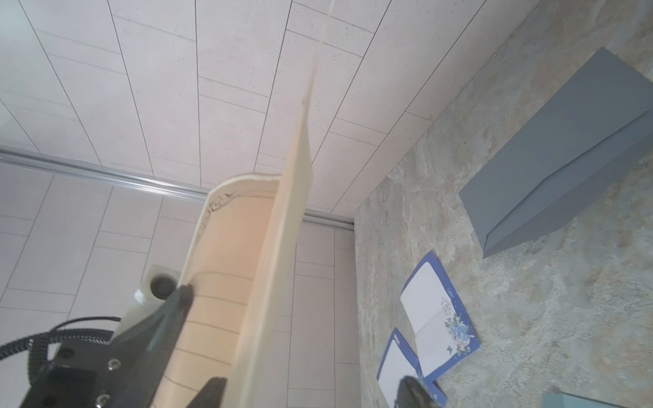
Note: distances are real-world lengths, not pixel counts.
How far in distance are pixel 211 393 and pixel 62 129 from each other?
76.4cm

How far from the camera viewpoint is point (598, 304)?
28.9cm

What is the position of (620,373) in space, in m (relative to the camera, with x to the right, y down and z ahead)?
(0.266, 0.144, 0.263)

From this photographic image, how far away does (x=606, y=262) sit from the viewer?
0.962 feet

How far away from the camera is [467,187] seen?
477mm

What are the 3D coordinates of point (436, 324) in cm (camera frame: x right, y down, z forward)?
(18.3, 19.2, 47.5)

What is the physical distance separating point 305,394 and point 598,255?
0.611 meters

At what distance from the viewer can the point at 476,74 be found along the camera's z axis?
514mm

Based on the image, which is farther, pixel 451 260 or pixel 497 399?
pixel 451 260

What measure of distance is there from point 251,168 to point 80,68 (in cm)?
35.3

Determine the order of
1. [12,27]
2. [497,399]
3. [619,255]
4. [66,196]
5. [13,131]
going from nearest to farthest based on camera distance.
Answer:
1. [619,255]
2. [497,399]
3. [12,27]
4. [13,131]
5. [66,196]

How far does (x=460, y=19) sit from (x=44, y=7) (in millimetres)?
604

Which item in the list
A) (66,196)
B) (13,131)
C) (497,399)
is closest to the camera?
(497,399)

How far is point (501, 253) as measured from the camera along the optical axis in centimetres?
39.8

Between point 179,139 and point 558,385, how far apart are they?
726 mm

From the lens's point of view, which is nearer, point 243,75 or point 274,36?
point 274,36

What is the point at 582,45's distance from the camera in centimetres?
36.2

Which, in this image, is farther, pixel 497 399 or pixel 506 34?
pixel 506 34

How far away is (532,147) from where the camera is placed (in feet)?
1.279

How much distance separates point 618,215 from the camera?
293 millimetres

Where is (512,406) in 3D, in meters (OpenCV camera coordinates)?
(0.223, 0.229, 0.338)

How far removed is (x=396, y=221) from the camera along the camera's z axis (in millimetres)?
650

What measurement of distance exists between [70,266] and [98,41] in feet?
1.487
